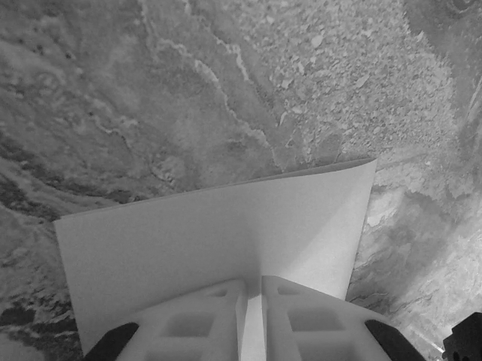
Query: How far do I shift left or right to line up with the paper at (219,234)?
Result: 0.8 cm to the left
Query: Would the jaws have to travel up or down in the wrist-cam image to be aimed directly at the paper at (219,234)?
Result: up
